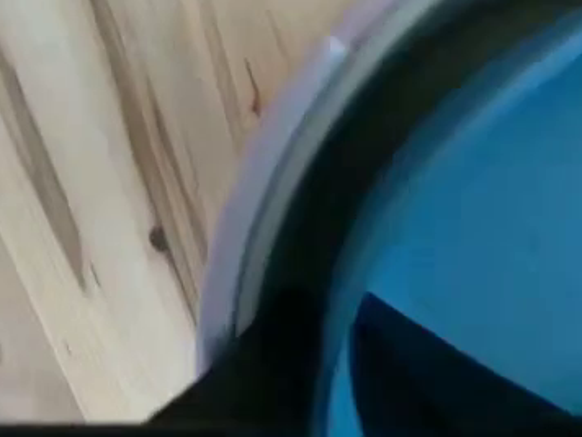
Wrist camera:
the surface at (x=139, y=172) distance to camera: 18.6 cm
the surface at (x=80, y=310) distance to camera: 20.1 cm
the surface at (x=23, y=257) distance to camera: 19.3 cm
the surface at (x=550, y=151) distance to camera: 12.3 cm
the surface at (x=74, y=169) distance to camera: 18.5 cm
